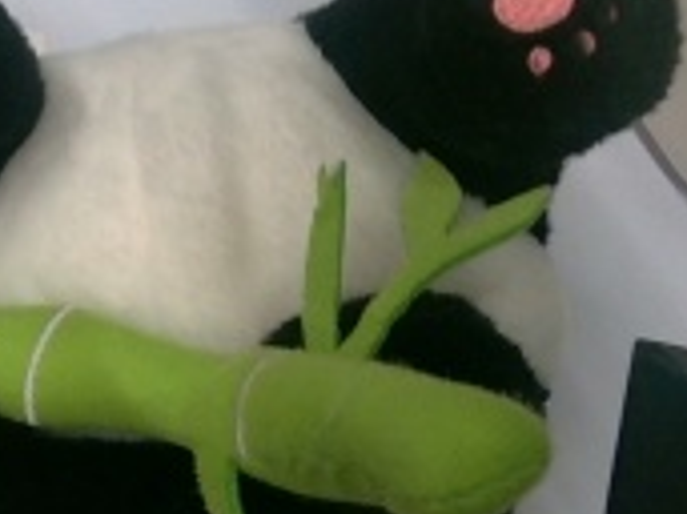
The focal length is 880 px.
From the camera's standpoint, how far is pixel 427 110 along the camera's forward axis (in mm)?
158

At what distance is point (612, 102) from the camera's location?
0.499ft

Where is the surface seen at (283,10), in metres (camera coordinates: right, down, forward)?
(-0.020, -0.077, 0.279)

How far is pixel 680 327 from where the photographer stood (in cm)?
26.6

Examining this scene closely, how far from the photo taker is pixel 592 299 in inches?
10.43

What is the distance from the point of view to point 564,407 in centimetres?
25.4

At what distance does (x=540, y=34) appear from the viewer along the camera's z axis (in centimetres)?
14.6

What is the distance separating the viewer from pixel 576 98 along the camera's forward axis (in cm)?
15.1

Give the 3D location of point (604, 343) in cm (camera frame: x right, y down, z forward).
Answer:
(7.3, 2.5, 26.2)

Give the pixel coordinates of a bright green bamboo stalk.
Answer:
[251, 399]

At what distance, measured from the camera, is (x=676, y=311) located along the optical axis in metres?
0.267
